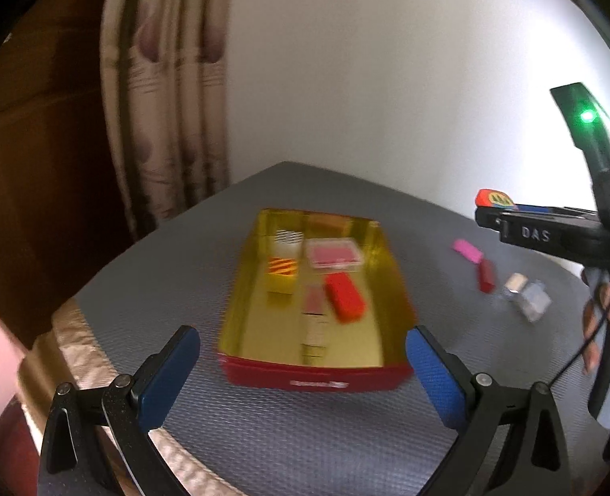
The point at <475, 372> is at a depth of 8.8 inches.
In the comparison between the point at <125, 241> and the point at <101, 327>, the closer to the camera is the point at <101, 327>.
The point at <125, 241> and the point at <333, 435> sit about 22.8 inches from each other.
